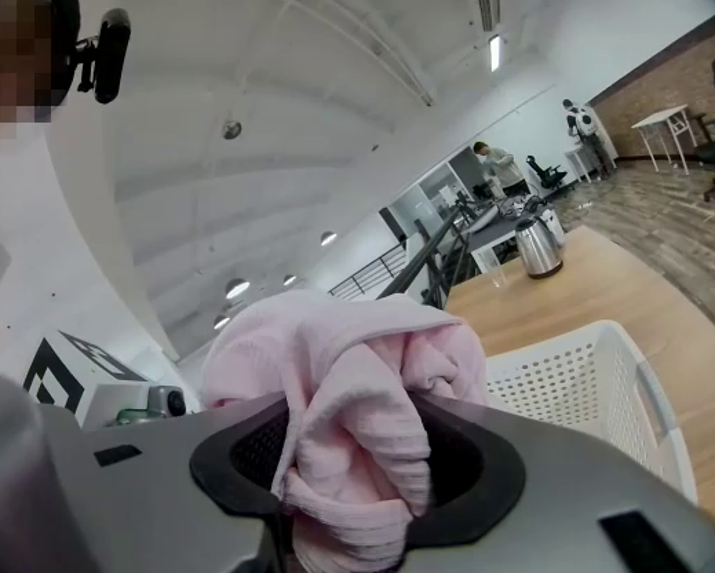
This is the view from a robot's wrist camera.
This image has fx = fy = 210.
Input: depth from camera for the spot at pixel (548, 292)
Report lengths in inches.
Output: around 20.9 in
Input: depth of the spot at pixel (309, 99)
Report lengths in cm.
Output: around 219.8 cm
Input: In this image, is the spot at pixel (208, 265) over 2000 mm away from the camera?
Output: yes
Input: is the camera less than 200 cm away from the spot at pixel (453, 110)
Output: no
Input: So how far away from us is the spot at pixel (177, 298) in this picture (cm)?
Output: around 357.6 cm
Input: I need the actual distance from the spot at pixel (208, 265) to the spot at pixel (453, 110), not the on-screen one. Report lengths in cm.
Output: around 596.2 cm
